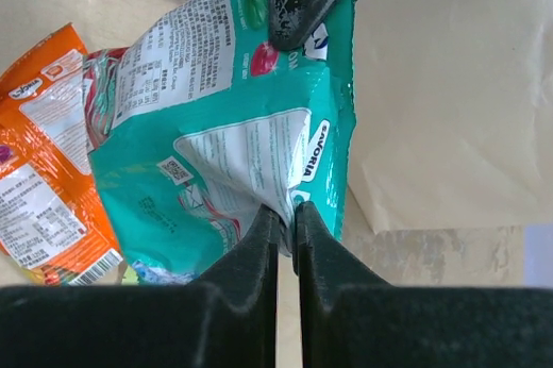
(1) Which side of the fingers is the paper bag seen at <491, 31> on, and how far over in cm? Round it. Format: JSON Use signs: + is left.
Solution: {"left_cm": -12}
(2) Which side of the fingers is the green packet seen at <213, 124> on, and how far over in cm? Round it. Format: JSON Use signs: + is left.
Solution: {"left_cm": 3}
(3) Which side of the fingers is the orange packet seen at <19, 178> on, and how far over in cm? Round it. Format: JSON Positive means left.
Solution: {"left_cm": 17}
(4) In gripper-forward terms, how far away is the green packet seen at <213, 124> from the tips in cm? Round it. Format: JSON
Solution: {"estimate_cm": 2}
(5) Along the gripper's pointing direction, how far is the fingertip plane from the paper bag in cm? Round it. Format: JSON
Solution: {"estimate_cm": 13}
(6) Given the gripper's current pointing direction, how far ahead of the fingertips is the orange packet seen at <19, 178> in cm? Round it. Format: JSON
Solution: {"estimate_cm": 7}
